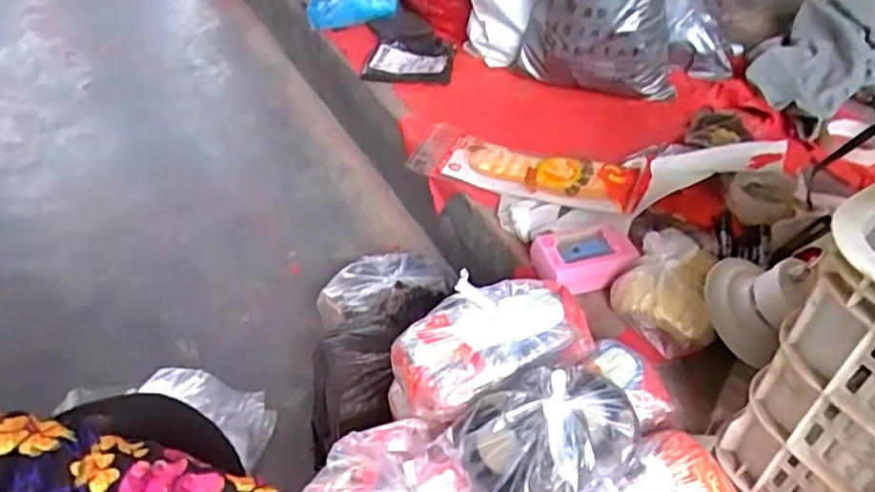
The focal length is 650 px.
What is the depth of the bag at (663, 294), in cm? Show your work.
Edges: (668, 227), (668, 359)
Actual span ≈ 14.6 cm
Span in the image = 359 − 227 = 132 px
Distance from the camera = focal length × actual span ÷ span in the image = 650 × 14.6 ÷ 132 = 71.9 cm
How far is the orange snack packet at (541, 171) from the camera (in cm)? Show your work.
Edges: (413, 153), (643, 192)
Actual span ≈ 32.7 cm
Span in the image = √((643 − 413)² + (192 − 153)²) = 233 px
Distance from the camera = focal length × actual span ÷ span in the image = 650 × 32.7 ÷ 233 = 91.2 cm
